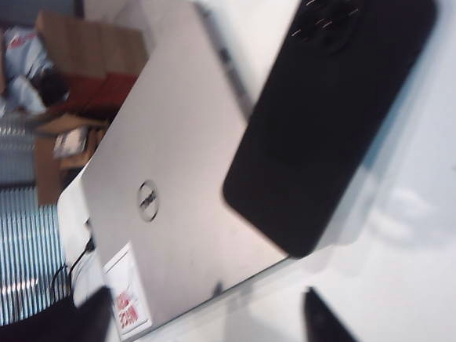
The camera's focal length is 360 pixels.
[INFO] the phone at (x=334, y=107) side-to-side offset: right 6 centimeters
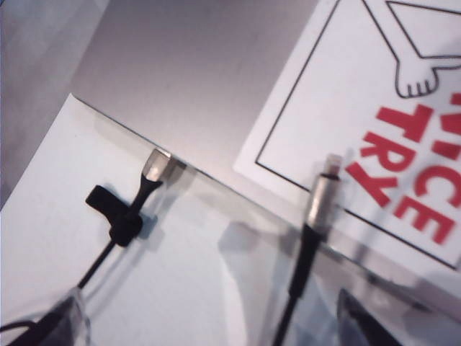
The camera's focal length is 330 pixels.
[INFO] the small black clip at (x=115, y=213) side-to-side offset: left 6 centimeters
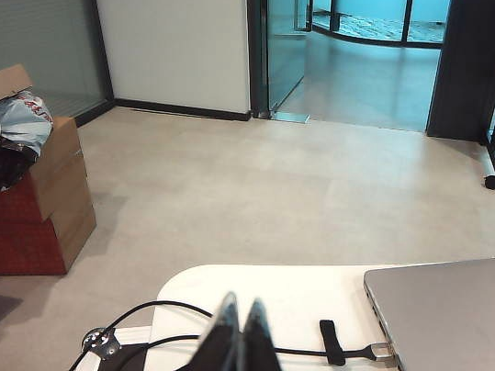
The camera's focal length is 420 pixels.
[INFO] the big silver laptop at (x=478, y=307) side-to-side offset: right 18 centimeters
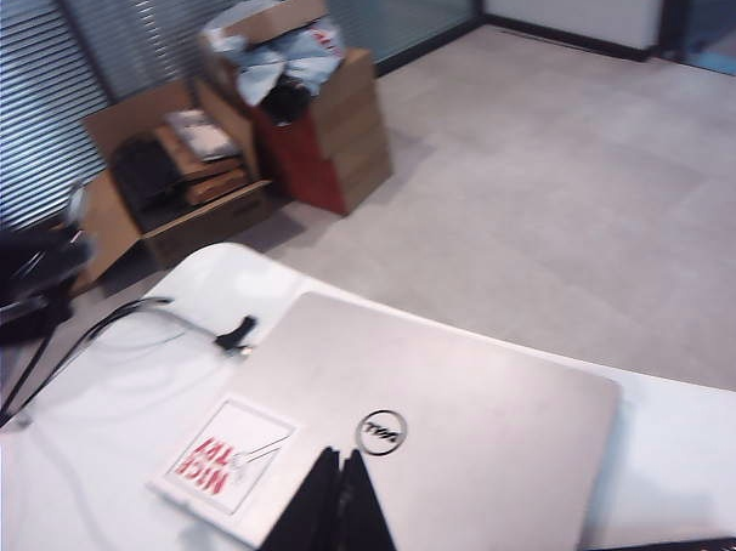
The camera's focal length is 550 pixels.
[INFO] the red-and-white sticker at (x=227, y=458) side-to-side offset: left 13 centimeters
